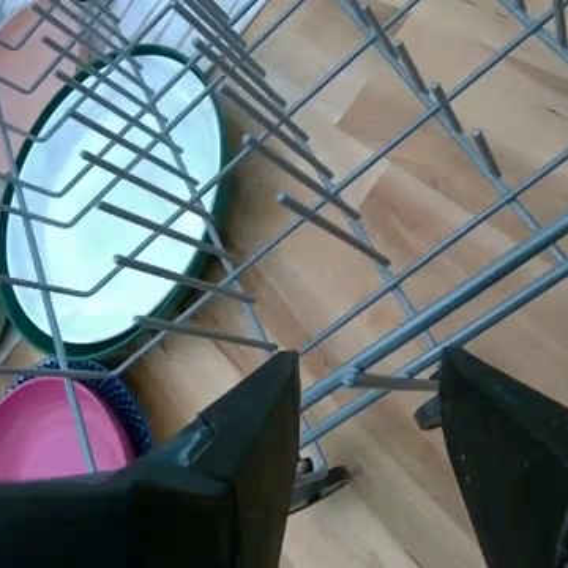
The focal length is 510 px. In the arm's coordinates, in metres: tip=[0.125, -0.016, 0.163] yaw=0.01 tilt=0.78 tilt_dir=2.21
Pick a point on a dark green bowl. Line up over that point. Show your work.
Dark green bowl: pixel (78, 349)
Spot straight below the gripper: (525, 393)
Error right in the image ≈ -0.304 m
Error up in the image ≈ 0.034 m
Image right, in the arm's axes = (cos(yaw), sin(yaw)) = (cos(0.01), sin(0.01)) = (1.000, 0.010)
Image up, in the arm's axes = (-sin(yaw), cos(yaw)) = (-0.010, 1.000)
Move = error right × image right + error up × image up = -0.304 × (1.000, 0.010) + 0.034 × (-0.010, 1.000) = (-0.304, 0.031) m
Goal = tip + move = (0.125, -0.016) + (-0.304, 0.031) = (-0.179, 0.015) m
Distance to move = √((-0.304)² + 0.031²) = 0.306 m
Lined up to begin with (within 0.02 m)? 0.306 ≥ 0.02, so no
